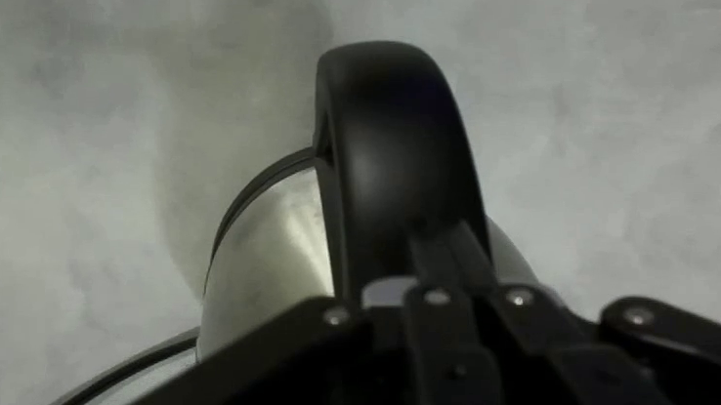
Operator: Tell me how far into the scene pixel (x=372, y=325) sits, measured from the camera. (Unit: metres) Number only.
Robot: 0.126
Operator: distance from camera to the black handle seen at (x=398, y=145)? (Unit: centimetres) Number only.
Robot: 18.6
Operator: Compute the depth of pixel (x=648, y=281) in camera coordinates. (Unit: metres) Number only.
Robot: 0.436
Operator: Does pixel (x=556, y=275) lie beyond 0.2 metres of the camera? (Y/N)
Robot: Y
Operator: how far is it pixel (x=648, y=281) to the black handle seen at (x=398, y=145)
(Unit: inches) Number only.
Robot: 11.9
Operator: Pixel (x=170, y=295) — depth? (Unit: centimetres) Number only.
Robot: 40.4
